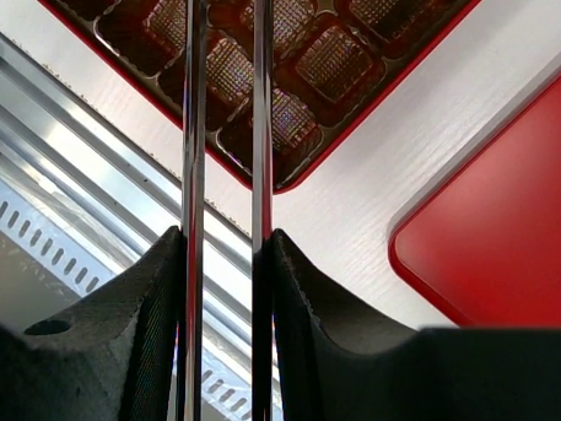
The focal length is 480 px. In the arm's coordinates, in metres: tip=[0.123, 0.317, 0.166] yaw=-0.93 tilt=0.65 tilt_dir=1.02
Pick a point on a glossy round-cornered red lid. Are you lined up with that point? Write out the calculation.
Glossy round-cornered red lid: pixel (518, 243)
Spot straight below the gripper: (289, 157)
Error right in the picture ≈ 0.128 m
Error up in the picture ≈ -0.049 m
Picture right, in the arm's axes = (cos(yaw), sin(yaw)) = (cos(-0.93), sin(-0.93)) = (0.598, -0.802)
Picture up, in the arm's axes = (-sin(yaw), cos(yaw)) = (0.802, 0.598)
Move = error right × picture right + error up × picture up = 0.128 × (0.598, -0.802) + (-0.049) × (0.802, 0.598) = (0.037, -0.132) m
Goal = tip + move = (0.123, 0.317) + (0.037, -0.132) = (0.160, 0.185) m
Distance to move = √(0.037² + (-0.132)²) = 0.137 m
Lined up (within 0.02 m)? 0.137 ≥ 0.02, so no
